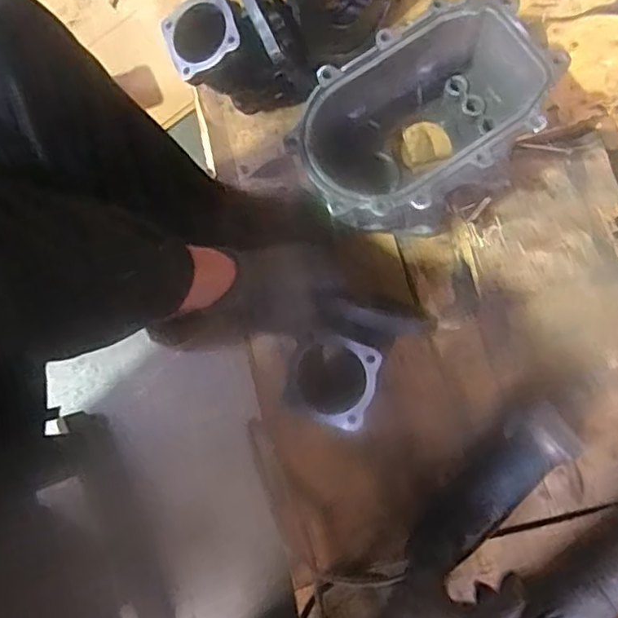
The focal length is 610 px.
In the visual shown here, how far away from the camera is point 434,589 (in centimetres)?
58.8

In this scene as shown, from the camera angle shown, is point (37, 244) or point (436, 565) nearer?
point (37, 244)

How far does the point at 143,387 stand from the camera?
79.1 cm

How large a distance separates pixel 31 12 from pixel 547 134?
54.0 cm

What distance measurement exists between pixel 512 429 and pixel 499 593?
152mm

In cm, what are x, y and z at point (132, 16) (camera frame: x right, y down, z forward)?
(-25.9, -43.0, 90.0)

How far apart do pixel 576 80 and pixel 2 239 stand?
24.69 inches

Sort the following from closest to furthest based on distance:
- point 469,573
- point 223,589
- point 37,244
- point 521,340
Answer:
point 37,244 < point 469,573 < point 521,340 < point 223,589

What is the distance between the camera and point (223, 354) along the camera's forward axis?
2.592 ft

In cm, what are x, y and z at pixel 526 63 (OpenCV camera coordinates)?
(21.9, -24.8, 59.3)

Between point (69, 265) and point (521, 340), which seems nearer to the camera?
point (69, 265)

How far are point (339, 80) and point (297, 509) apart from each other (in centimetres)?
42.8

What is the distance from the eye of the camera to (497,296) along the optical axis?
0.67 m

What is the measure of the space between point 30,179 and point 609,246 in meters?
0.58

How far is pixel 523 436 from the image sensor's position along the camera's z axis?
2.001 feet

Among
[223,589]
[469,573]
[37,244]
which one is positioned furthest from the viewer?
[223,589]

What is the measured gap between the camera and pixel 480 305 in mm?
669

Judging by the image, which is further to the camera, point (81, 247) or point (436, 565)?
point (436, 565)

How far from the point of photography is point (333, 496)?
641 millimetres

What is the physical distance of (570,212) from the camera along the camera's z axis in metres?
0.67

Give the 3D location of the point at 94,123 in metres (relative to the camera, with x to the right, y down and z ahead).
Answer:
(-0.152, -0.132, 0.440)

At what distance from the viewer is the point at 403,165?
0.70 metres

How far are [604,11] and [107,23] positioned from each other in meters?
0.68
